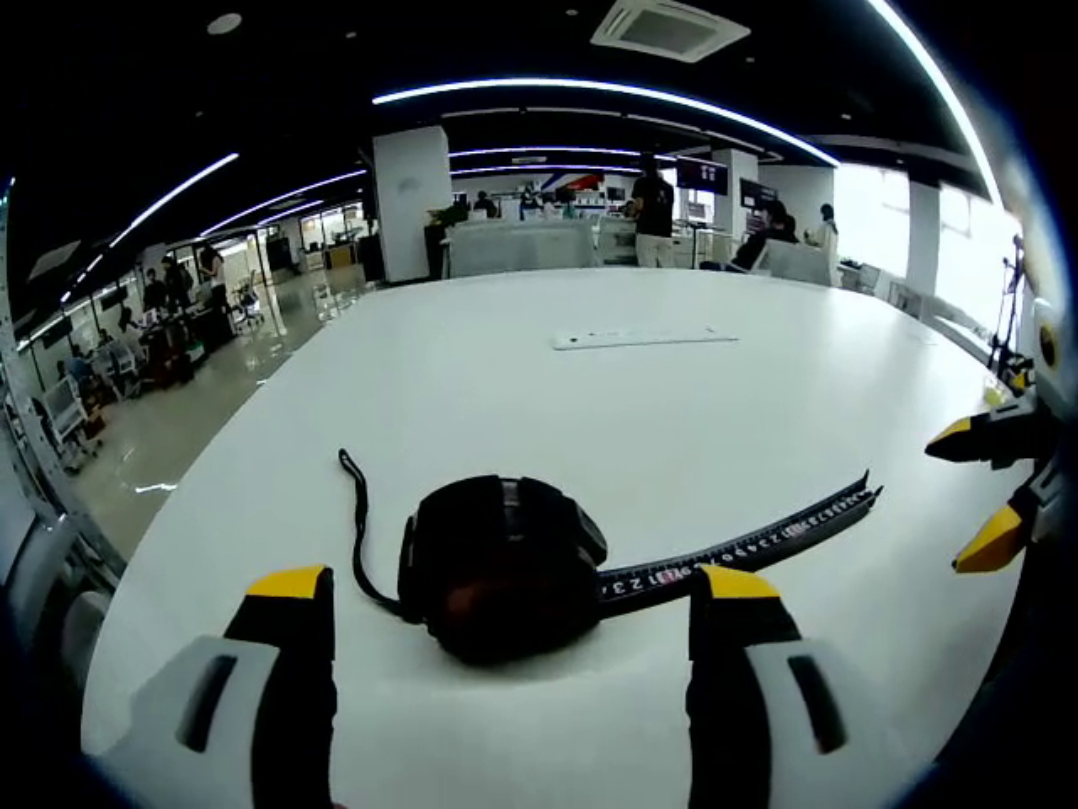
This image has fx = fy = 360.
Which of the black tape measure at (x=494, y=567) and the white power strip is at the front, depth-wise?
The black tape measure.
